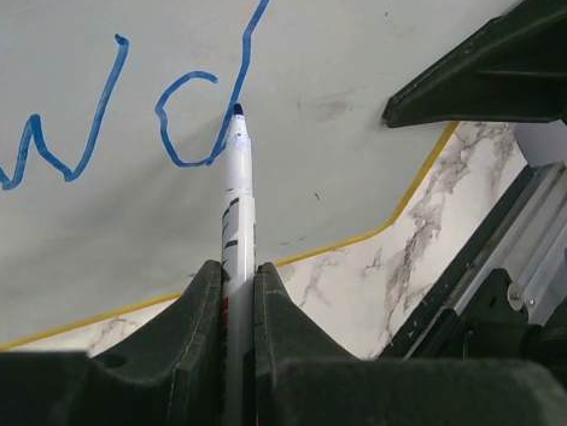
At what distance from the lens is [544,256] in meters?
0.568

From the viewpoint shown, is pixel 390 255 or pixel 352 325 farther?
pixel 390 255

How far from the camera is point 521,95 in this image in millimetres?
206

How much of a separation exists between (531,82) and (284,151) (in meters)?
0.109

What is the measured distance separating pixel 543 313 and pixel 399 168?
0.411m

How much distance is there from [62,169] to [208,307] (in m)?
0.078

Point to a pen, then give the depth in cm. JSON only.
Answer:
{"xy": [237, 176], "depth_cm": 14.3}

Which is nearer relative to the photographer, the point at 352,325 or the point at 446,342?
the point at 352,325

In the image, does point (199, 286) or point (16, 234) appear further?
point (16, 234)

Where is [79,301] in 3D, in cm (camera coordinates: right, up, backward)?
(-9.7, -4.2, -21.9)

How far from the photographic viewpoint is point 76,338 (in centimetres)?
26.1

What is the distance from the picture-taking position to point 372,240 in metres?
0.411

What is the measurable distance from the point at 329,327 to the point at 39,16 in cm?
30.9

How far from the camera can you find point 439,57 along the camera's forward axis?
18.2 centimetres

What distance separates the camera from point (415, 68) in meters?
0.181

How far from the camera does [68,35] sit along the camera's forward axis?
114 millimetres

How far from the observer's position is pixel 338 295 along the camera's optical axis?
379 millimetres

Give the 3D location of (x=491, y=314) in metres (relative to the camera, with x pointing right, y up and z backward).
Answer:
(0.209, -0.102, -0.482)
